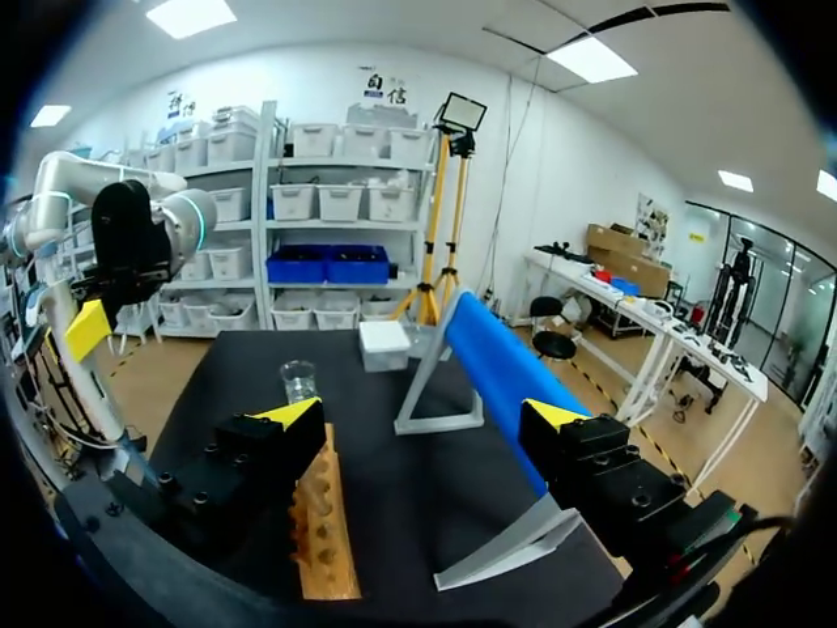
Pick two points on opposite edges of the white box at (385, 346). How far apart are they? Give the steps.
True size ≈ 10.7 cm
Edges: (362, 347), (410, 345)
Size in the image = sqrt((410 - 362)^2 + (347 - 345)^2) = 48 px
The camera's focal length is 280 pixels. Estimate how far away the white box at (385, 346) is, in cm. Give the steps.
Depth = focal length * true size / size in the image = 280 * 10.7 / 48 = 62.4 cm
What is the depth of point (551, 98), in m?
2.124
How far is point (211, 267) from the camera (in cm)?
163.5
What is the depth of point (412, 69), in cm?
176.0
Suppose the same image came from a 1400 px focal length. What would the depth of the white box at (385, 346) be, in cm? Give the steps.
Depth = focal length * true size / size in the image = 1400 * 10.7 / 48 = 312.1 cm
